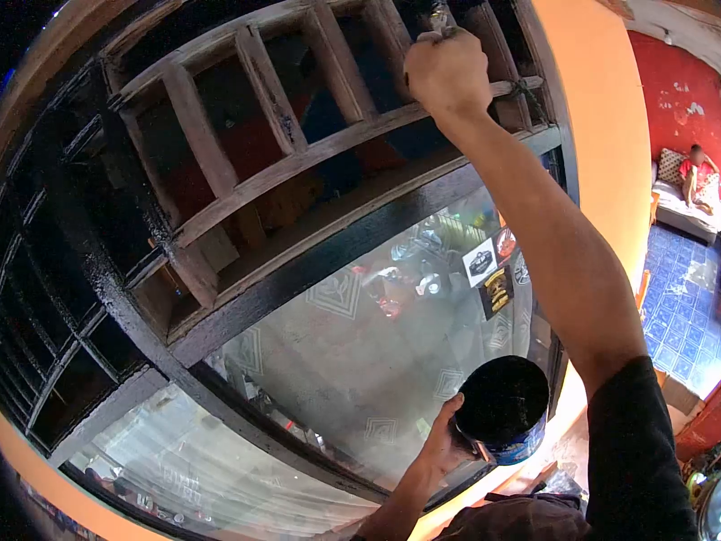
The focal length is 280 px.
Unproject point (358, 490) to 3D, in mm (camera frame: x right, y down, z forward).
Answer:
(-17, 479, 467)

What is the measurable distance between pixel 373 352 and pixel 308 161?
335 mm

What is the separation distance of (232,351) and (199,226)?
0.205 metres

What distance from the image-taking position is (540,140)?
31.7 cm

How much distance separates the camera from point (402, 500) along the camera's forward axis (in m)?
0.311

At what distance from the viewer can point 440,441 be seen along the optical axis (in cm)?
34.4

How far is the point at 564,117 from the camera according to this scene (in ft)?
1.027

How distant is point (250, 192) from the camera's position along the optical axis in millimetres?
229

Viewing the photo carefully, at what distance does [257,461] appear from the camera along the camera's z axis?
45.8 cm

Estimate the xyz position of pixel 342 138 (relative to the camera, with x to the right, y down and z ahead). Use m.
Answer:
(-0.019, -0.122, 0.236)

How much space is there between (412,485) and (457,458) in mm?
84

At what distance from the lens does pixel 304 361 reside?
41.8cm

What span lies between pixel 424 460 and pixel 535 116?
0.541 metres

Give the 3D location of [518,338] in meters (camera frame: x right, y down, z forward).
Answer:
(0.405, 0.176, 0.621)

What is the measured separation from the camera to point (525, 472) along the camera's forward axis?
43.41 inches

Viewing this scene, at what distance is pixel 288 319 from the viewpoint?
0.388m
